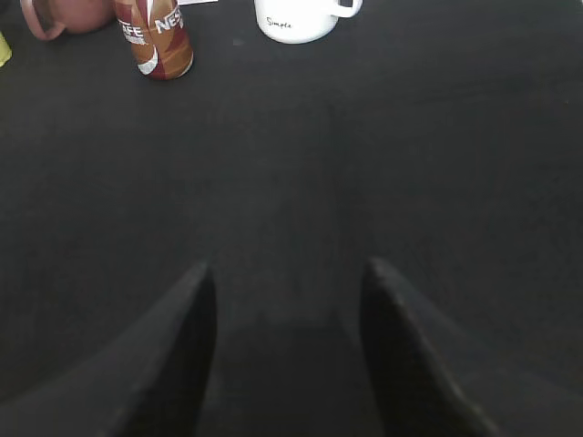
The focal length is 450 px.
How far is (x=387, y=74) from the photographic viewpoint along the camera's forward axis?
1.285 feet

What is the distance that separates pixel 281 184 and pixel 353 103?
0.334 feet

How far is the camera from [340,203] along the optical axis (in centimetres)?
31.6

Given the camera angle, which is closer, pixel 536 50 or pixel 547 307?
pixel 547 307

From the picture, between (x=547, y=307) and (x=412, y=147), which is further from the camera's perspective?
(x=412, y=147)

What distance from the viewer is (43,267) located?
308 millimetres

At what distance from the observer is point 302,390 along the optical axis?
0.808 ft

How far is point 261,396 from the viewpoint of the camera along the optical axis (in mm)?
246

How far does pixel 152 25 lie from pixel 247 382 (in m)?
0.295

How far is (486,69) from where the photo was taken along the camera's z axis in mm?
384

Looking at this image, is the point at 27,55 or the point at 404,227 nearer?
the point at 404,227

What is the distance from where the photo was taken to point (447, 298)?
26.9cm

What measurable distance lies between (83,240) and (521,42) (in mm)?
399

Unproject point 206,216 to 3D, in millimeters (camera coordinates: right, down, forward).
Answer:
(-63, 10, 320)

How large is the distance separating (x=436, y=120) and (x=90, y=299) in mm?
283

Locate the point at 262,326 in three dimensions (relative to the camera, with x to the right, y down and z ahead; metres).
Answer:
(-0.018, 0.075, 0.269)

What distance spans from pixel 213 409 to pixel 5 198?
0.777ft

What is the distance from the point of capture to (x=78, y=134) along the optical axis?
385 mm

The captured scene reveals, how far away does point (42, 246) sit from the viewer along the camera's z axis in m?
0.319

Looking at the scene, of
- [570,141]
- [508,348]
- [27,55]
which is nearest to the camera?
[508,348]

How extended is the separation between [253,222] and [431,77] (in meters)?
0.203

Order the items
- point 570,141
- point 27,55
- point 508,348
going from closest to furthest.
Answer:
point 508,348, point 570,141, point 27,55

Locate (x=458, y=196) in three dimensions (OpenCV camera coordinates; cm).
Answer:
(11.4, -0.4, 31.1)
